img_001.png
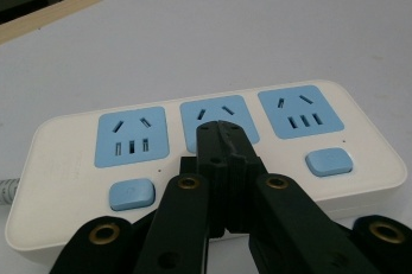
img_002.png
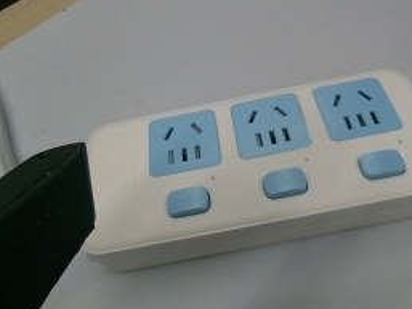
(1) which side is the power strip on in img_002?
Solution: right
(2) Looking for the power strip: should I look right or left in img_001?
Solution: left
